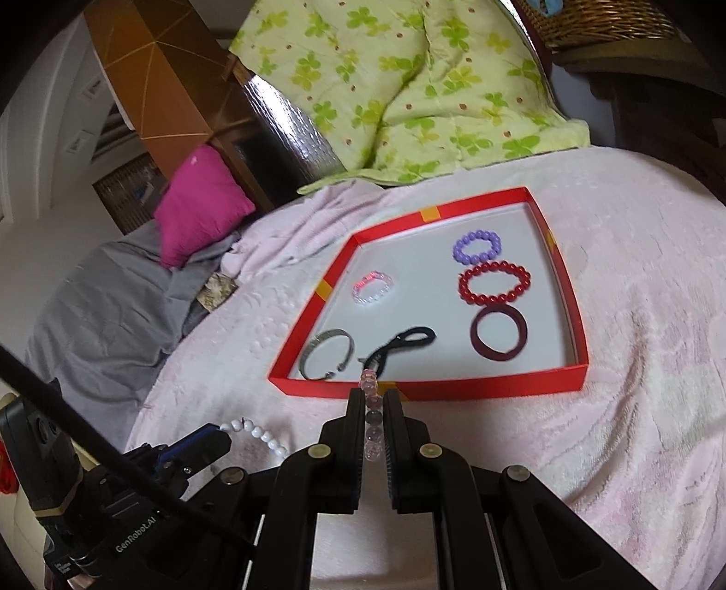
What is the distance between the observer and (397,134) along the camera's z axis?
753 millimetres

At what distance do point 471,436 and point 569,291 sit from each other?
12.6 centimetres

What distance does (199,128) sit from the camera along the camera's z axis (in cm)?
78.3

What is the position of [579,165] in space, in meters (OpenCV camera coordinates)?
(0.381, -0.245, 0.361)

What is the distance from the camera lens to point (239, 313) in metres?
0.522

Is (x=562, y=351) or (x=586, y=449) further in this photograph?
(x=562, y=351)

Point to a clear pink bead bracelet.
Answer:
[370,412]

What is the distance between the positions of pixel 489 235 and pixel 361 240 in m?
0.204

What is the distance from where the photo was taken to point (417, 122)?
0.703 metres

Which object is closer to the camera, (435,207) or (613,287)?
(613,287)

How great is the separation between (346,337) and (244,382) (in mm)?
154

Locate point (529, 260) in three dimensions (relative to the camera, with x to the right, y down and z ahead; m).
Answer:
(0.160, -0.037, 0.239)

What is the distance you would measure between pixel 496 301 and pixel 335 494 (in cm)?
20.5

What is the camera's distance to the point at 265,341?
379mm

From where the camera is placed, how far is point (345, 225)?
594 mm

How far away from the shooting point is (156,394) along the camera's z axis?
480 millimetres

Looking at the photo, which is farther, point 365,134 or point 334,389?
point 365,134

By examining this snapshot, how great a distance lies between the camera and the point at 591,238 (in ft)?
0.740
